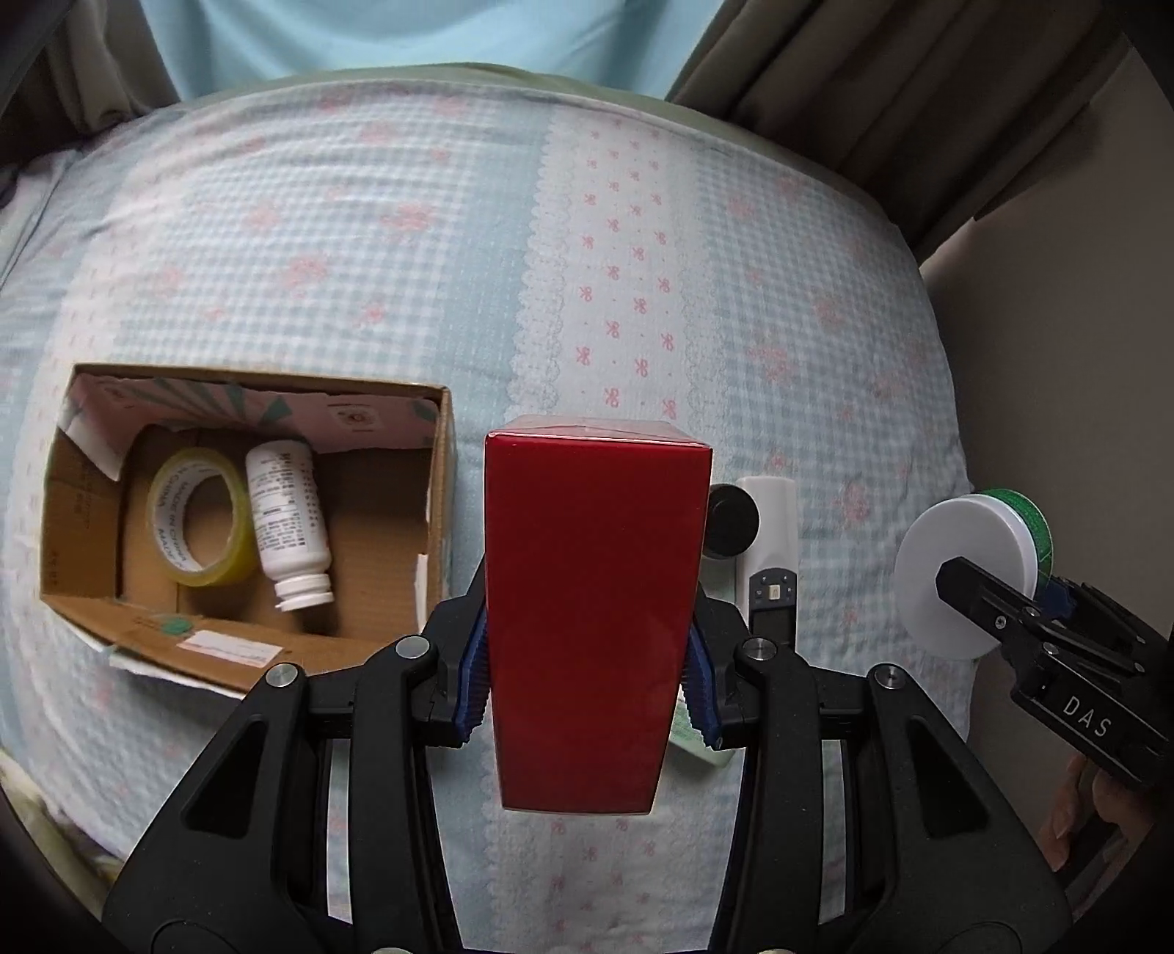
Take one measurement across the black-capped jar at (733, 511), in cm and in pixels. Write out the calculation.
Physical size ≈ 5.0 cm
Edge pixels: (728, 558), (736, 486)
Size in the image = sqrt((736 - 728)^2 + (558 - 486)^2) = 72 px
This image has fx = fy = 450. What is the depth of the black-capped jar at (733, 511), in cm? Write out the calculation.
Depth = focal length * physical size / size in the image = 450 * 5.0 / 72 = 31.2 cm
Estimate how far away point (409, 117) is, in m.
0.394
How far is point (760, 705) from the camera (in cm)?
6.7
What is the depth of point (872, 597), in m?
0.357
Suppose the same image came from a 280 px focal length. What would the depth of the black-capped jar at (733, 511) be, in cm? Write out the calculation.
Depth = focal length * physical size / size in the image = 280 * 5.0 / 72 = 19.4 cm
